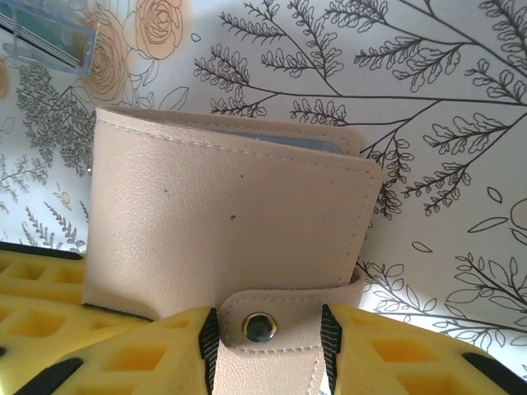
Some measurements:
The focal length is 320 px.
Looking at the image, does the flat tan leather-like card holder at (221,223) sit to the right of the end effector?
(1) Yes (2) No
2
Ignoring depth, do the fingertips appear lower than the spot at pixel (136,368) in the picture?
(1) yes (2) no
2
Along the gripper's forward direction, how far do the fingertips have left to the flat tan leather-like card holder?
5 millimetres
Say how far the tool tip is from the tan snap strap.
8 millimetres
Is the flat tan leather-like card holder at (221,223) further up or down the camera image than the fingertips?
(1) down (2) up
2
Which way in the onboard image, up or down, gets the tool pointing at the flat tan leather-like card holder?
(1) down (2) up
2
